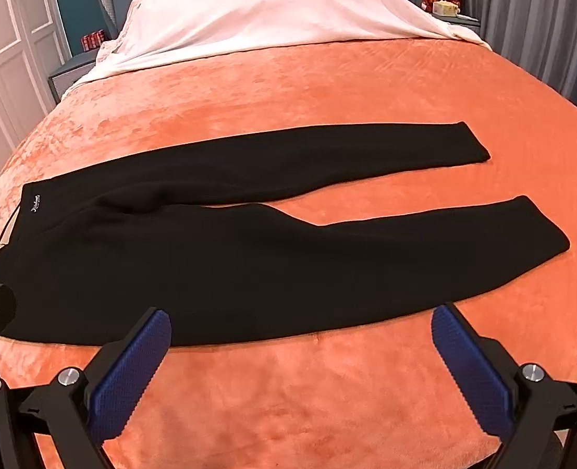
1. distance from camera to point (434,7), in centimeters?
Maybe 149.9 centimeters.
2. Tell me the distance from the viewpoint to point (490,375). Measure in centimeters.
The camera is 6.9 centimeters from point (490,375).
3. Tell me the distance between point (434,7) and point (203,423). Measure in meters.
Roughly 2.281 meters in a straight line.
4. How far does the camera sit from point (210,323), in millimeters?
315 millimeters, roughly.
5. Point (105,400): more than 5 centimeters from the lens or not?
Yes
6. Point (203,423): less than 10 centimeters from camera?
No
